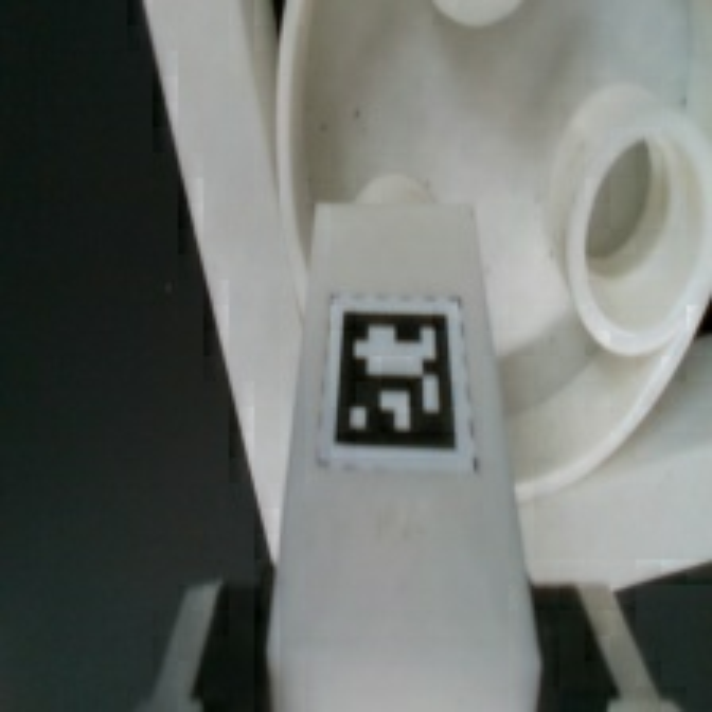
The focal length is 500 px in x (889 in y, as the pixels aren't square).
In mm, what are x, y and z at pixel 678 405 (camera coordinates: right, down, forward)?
(81, 8, 129)

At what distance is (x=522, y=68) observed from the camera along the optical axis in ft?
0.419

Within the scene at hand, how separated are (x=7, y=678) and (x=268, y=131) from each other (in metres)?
0.173

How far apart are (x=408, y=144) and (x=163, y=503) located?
0.353ft

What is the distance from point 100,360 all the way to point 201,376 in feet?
0.108

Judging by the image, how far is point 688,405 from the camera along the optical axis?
0.421 feet

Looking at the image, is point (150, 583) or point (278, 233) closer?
point (278, 233)

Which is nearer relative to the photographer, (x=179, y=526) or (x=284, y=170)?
(x=284, y=170)

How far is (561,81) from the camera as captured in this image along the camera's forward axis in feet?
0.419

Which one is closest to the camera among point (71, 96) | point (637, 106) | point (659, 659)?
point (637, 106)

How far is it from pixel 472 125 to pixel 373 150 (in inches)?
1.02

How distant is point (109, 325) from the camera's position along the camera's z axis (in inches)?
6.24

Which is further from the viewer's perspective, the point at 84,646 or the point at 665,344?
the point at 84,646

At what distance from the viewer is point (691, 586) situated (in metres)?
0.166

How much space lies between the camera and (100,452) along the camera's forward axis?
0.555 ft

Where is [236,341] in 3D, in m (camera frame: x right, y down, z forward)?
(-0.032, -0.001, 0.128)

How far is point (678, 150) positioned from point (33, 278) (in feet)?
0.587

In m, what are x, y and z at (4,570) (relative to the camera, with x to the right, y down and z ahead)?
(-0.130, 0.045, 0.184)

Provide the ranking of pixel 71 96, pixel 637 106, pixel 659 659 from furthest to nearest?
pixel 659 659
pixel 71 96
pixel 637 106

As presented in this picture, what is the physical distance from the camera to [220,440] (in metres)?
0.165

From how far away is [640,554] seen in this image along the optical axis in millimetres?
131

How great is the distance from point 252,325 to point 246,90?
0.106 feet

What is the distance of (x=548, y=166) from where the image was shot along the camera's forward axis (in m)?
0.132
